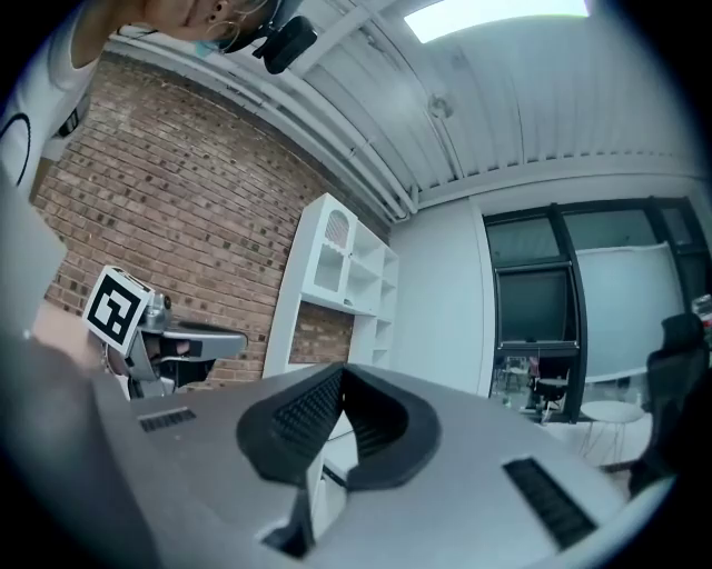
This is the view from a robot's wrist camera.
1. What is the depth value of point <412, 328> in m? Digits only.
1.6
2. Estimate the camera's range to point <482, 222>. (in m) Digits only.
1.4
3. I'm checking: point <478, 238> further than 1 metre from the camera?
Yes.
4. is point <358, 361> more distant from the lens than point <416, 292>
No.
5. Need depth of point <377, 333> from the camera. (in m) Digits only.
1.5
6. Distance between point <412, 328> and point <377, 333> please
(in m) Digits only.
0.4
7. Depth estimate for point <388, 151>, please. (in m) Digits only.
1.4
